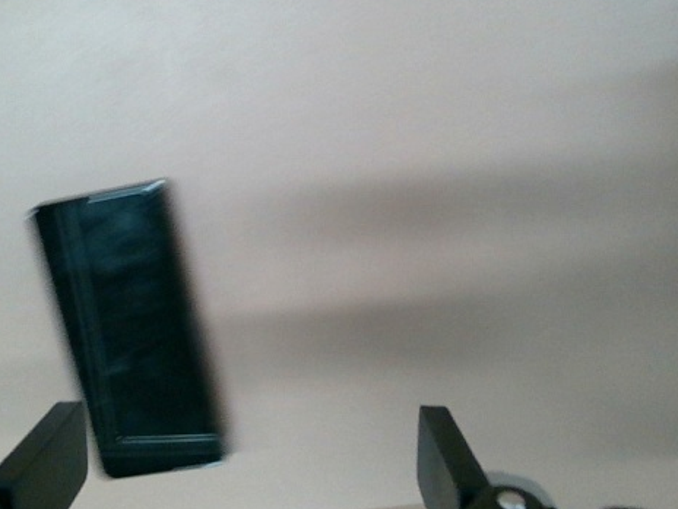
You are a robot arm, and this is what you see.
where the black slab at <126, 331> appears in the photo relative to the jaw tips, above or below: Above.
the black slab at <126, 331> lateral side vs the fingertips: Left.
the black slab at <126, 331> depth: 30.7 cm.
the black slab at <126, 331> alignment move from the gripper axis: Left by 7.9 cm and down by 2.0 cm.
